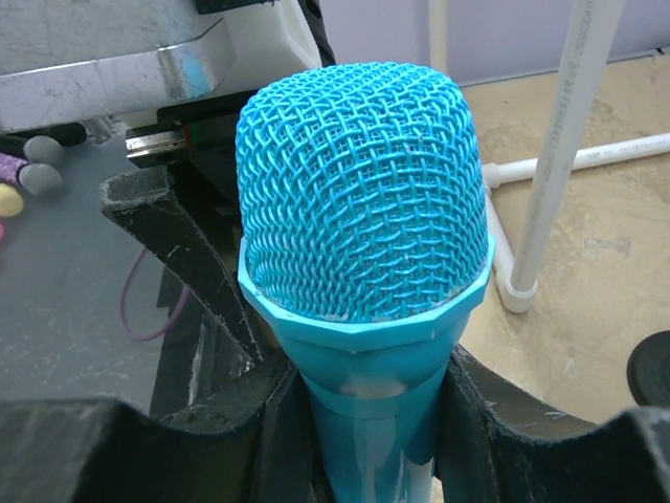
Which one is more distant from the lens: point (288, 472) or point (177, 113)?
The more distant is point (177, 113).

which one is more distant point (160, 359) or point (228, 298)
I think point (160, 359).

Tell me how far it is between point (371, 285) and point (288, 472).
My estimate is 3.9 centimeters.

